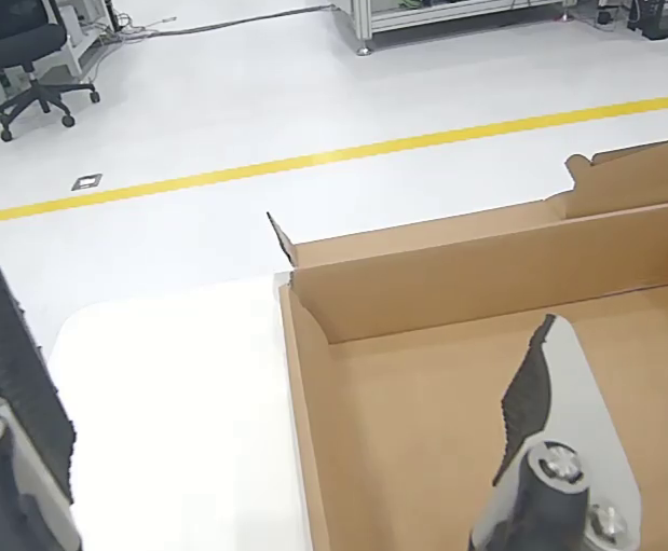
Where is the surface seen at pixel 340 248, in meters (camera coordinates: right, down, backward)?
(0.005, -0.023, -0.446)

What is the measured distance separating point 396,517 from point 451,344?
14.4 centimetres

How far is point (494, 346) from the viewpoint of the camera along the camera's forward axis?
39.5cm

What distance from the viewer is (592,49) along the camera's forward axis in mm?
2768

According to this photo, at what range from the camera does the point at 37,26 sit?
2701 millimetres

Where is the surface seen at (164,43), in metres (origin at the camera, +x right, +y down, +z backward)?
(-1.271, -1.757, -3.778)

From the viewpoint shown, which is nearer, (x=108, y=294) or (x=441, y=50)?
(x=108, y=294)

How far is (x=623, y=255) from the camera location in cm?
41.4

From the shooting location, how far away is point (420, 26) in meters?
3.273

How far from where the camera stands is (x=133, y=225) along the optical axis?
195.2 centimetres

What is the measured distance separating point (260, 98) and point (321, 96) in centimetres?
33.4

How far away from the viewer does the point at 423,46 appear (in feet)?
9.855

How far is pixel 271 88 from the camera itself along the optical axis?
110.88 inches

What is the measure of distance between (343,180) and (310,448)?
184.0 cm

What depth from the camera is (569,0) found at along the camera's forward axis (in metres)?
3.106

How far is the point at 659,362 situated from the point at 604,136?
1995 mm

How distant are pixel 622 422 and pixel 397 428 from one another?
138 millimetres

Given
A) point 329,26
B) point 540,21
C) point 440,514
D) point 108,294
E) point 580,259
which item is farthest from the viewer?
point 329,26

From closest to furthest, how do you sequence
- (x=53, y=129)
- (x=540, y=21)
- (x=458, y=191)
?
(x=458, y=191) → (x=53, y=129) → (x=540, y=21)

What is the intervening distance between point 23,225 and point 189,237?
80.8 centimetres

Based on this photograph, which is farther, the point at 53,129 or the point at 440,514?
the point at 53,129

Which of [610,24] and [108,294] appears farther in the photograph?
[610,24]

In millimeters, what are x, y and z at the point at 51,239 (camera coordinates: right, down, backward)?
(-1123, -145, -1929)
